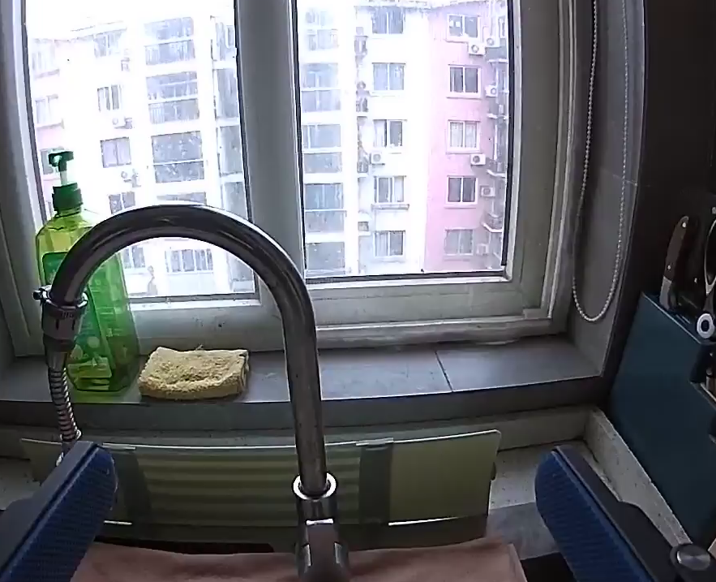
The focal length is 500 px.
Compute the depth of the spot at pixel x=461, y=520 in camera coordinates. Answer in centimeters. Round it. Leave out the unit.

47

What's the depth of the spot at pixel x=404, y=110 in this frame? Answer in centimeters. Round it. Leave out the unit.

60

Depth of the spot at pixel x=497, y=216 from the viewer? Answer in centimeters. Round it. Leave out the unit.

68

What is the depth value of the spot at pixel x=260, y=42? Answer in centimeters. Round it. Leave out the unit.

50

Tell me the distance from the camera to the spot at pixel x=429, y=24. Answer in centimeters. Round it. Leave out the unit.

56

